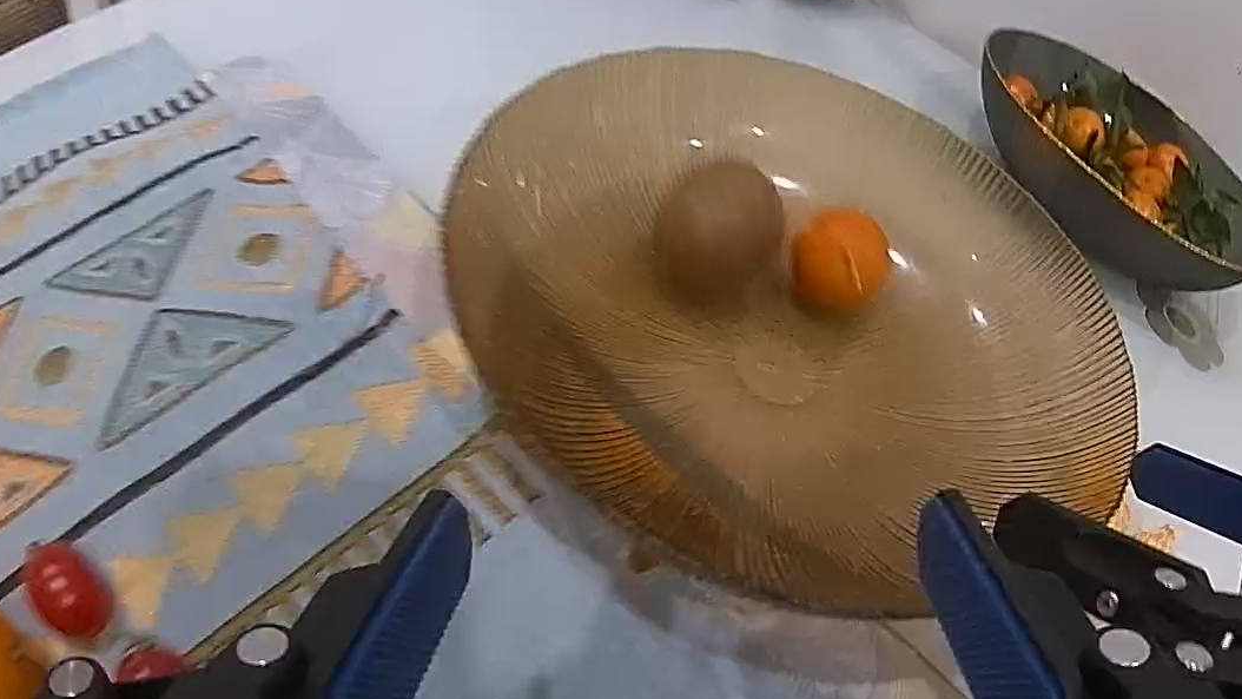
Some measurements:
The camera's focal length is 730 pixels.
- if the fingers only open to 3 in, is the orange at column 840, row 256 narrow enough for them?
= Yes
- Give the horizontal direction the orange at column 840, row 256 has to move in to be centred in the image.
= left
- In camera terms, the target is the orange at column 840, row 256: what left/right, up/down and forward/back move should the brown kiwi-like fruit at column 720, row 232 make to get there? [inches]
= right 2.1, down 0.3, forward 0.5
